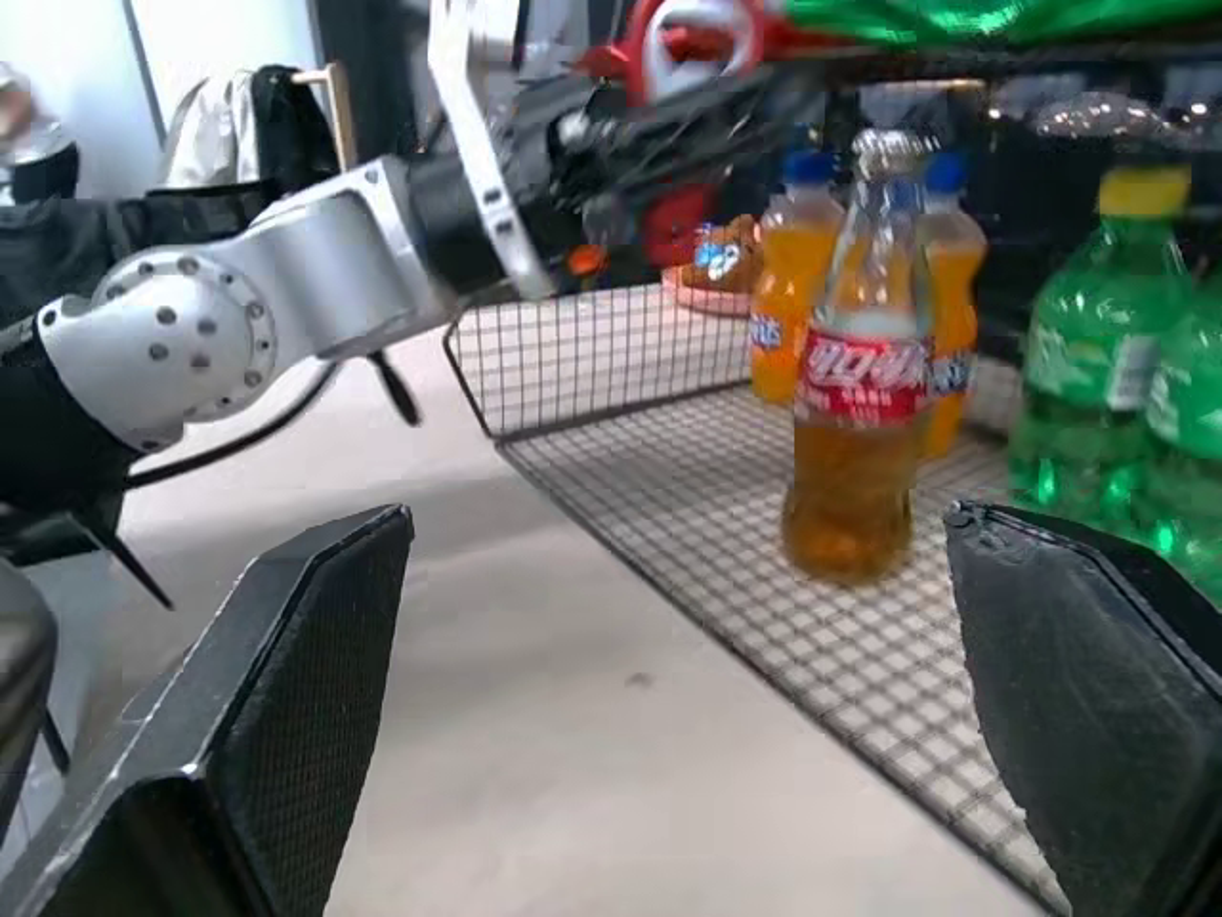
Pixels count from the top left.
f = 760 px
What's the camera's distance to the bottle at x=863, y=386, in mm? I'd estimate 291mm.
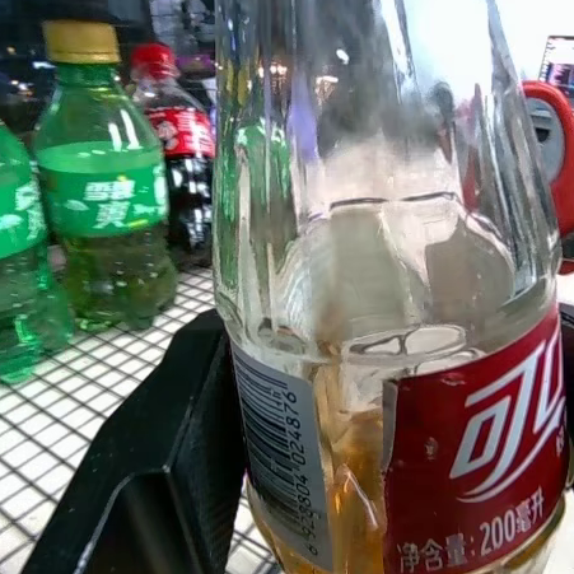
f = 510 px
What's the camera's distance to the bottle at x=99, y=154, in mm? I'd estimate 256mm.
